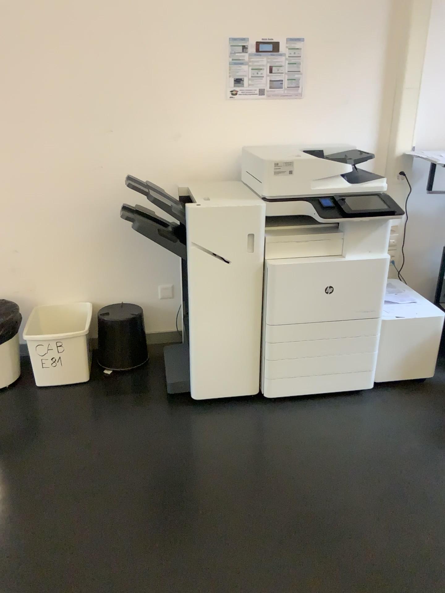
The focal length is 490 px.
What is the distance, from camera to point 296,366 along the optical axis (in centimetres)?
243

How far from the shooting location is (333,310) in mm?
2332

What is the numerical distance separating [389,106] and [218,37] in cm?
105

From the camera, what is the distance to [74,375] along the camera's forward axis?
2.63 metres

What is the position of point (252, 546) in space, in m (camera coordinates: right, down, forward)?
(0.11, 0.88, 1.69)

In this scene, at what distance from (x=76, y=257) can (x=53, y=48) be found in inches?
41.8

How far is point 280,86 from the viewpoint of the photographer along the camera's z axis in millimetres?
2648

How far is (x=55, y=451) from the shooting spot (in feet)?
7.02

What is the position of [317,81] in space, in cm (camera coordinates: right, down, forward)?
(52, -114, 268)

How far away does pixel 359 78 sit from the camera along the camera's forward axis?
8.91ft

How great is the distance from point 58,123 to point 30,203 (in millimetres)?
451

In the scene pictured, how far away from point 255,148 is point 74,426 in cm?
158

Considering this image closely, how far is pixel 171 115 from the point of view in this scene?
2.61 metres

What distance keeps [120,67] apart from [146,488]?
6.50ft

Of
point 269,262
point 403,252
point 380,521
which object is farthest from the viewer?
point 403,252

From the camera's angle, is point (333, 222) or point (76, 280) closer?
point (333, 222)

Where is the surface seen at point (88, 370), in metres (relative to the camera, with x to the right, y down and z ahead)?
(-0.76, 0.46, 2.83)

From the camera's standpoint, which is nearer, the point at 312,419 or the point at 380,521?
the point at 380,521

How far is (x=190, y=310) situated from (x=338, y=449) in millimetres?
897

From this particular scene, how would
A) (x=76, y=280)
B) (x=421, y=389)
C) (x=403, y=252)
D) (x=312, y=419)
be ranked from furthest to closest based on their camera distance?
(x=403, y=252) → (x=76, y=280) → (x=421, y=389) → (x=312, y=419)

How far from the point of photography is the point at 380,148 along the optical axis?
9.42 feet

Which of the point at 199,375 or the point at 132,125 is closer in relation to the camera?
the point at 199,375

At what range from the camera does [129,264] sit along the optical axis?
113 inches
